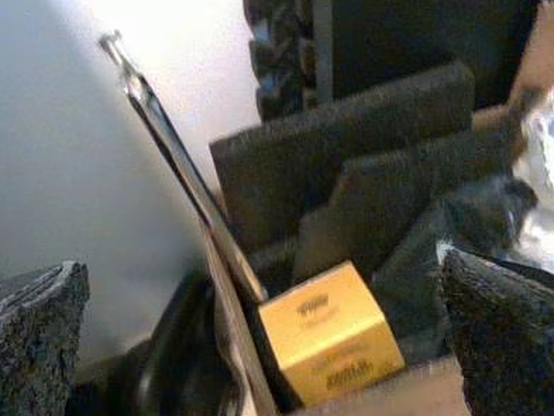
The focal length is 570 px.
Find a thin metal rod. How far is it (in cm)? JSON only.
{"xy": [137, 88], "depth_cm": 43.3}
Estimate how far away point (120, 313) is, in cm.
81.0
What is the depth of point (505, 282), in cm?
8.2
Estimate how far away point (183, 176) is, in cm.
47.6
